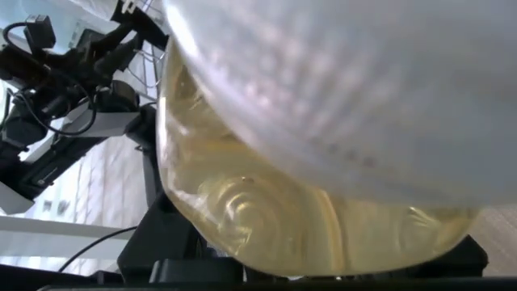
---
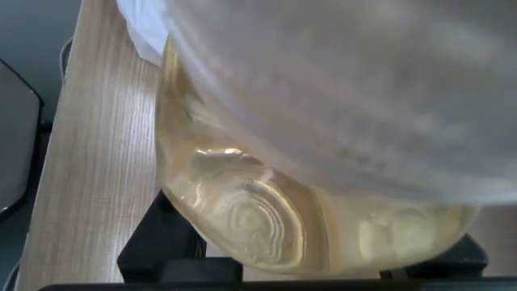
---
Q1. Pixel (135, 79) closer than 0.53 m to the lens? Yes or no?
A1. yes

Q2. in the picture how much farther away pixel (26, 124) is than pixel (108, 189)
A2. roughly 0.529 m

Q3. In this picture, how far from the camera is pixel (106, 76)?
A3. roughly 0.248 m

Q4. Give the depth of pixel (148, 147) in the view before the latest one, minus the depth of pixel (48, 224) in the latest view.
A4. 0.370 m

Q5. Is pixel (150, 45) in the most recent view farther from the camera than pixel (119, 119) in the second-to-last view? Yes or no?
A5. no

